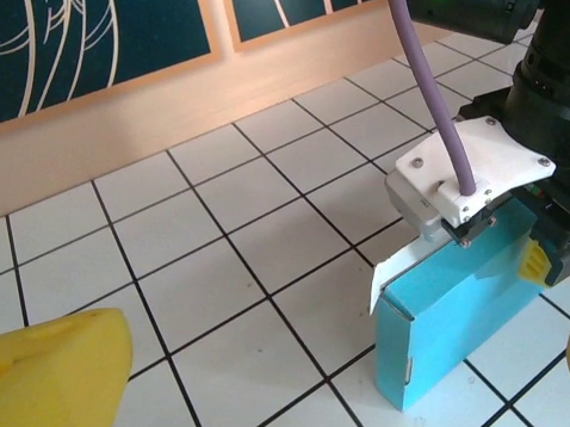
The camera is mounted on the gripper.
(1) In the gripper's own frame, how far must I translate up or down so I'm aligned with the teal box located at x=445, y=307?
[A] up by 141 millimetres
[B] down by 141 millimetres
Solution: B
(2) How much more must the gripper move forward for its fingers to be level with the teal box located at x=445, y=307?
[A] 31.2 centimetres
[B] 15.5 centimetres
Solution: B
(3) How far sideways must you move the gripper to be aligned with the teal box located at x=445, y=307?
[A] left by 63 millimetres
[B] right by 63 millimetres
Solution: B
